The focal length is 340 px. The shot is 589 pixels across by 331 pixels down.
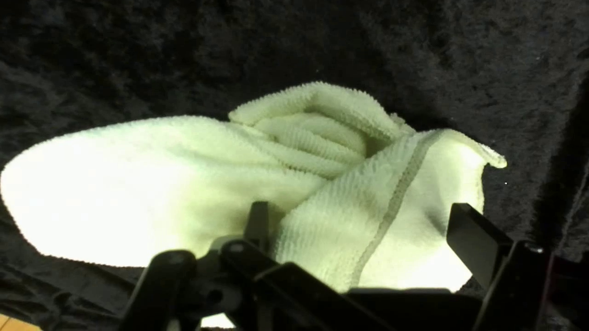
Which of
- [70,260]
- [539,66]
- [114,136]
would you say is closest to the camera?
[114,136]

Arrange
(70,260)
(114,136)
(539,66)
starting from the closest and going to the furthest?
(114,136) < (539,66) < (70,260)

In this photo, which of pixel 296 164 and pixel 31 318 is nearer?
pixel 296 164

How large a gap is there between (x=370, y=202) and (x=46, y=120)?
0.162 metres

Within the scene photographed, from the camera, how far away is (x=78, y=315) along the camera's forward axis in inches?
8.76

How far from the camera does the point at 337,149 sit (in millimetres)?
168

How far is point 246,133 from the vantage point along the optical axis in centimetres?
16.4

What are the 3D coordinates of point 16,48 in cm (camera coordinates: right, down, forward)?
(-12.4, -5.3, 15.0)

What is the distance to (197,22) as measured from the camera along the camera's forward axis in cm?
15.3

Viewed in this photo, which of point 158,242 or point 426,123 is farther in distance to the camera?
point 426,123

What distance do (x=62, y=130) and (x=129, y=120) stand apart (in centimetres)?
3.3

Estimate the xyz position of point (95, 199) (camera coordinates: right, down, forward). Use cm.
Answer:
(-9.5, 1.5, 16.1)

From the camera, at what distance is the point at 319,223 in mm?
148

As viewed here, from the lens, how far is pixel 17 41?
149 millimetres

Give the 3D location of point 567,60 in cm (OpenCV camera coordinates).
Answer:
(14.2, -5.6, 17.8)

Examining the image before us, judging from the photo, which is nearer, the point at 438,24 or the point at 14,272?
the point at 438,24

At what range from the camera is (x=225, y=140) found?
158 mm

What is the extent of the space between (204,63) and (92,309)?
179 millimetres

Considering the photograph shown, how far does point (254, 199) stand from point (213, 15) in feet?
0.281

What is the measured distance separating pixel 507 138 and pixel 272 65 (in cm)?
14.2

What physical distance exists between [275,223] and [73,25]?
12.5 cm

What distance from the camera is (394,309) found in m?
0.088

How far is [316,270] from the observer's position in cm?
14.8
